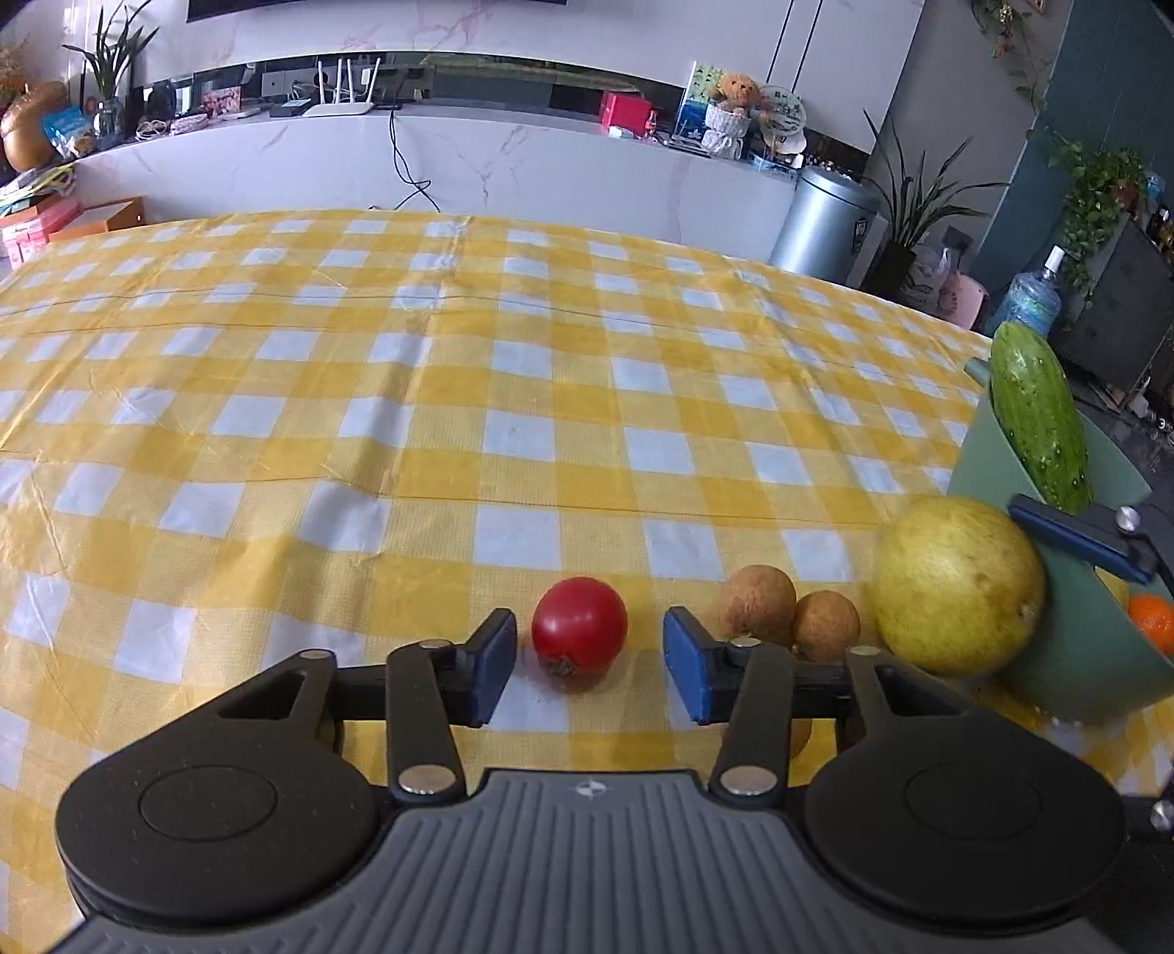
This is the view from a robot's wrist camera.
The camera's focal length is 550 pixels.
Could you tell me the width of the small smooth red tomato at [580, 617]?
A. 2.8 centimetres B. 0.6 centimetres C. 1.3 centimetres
A
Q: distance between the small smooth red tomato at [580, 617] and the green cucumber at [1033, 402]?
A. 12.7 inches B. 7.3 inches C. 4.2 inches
B
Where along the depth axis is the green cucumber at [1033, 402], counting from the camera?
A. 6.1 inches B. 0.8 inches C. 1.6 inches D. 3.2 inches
A
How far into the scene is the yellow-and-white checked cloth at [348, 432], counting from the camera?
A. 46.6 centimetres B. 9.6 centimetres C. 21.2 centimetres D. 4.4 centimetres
C
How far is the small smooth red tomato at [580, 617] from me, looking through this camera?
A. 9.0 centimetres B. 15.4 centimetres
B
